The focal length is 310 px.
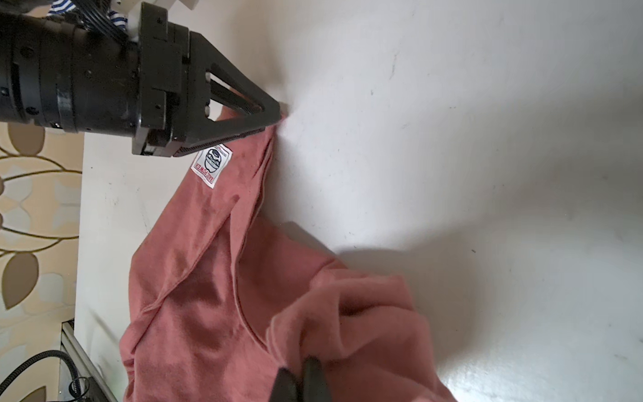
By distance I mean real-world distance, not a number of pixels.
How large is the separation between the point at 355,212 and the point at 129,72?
16.5cm

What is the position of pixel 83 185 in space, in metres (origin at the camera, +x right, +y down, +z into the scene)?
(-0.494, -0.029, 0.591)

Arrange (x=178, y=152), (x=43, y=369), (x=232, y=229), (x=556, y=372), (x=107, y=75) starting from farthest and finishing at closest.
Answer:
1. (x=43, y=369)
2. (x=232, y=229)
3. (x=178, y=152)
4. (x=107, y=75)
5. (x=556, y=372)

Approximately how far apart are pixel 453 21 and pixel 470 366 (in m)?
0.18

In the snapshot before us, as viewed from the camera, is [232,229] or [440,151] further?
[232,229]

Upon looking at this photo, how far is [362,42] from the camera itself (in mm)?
210

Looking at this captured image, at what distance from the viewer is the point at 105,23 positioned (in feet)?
0.56

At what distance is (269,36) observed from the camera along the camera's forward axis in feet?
0.86

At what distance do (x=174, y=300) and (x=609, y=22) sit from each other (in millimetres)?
336

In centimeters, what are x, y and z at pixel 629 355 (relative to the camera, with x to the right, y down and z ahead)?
(12.6, 6.0, 13.5)

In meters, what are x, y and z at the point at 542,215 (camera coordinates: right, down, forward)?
(0.103, 0.007, 0.153)

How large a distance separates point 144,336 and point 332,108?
0.867 ft

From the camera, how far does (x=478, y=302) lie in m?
0.17

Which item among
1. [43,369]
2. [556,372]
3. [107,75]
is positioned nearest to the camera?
[556,372]

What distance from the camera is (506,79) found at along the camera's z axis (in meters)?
0.16

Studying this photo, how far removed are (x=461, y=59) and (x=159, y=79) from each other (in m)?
0.17

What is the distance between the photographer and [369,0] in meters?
0.21

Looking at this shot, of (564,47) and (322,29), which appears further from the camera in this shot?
(322,29)

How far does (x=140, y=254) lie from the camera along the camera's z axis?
12.07 inches

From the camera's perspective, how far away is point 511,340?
0.16m

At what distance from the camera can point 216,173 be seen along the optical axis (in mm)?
283

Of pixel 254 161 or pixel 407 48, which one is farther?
pixel 254 161

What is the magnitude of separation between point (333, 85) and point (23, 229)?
2.442 ft
